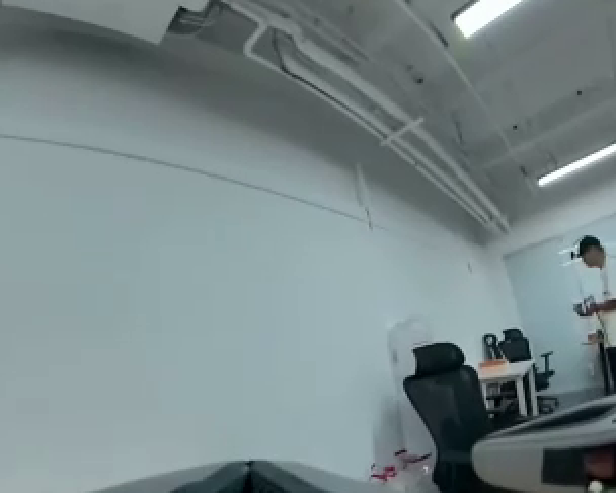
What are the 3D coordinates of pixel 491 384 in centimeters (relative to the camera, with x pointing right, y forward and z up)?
(169.5, 244.3, -114.1)

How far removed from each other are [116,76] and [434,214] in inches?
128.52

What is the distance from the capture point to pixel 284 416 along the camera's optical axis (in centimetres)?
112.3

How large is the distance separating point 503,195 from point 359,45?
398.4 cm

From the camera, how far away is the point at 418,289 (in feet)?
8.116

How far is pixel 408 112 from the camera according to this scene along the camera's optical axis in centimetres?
227.9

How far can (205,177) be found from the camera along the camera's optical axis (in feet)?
4.515

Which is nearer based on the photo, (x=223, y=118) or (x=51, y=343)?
(x=51, y=343)

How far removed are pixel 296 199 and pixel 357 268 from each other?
22.43 inches

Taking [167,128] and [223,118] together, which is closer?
[167,128]

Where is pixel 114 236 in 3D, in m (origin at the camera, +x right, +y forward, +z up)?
(-0.672, 0.953, 0.061)

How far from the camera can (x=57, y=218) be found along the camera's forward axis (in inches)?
32.79

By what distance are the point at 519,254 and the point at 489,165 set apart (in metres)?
1.628

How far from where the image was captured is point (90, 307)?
0.793 meters

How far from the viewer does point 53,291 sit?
2.400 ft

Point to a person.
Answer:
(608, 305)

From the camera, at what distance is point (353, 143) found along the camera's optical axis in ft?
8.916

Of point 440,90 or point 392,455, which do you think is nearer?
point 392,455
